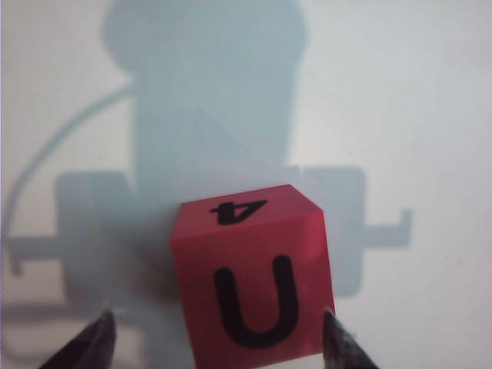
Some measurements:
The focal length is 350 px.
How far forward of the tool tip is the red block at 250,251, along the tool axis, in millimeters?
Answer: 24 mm.
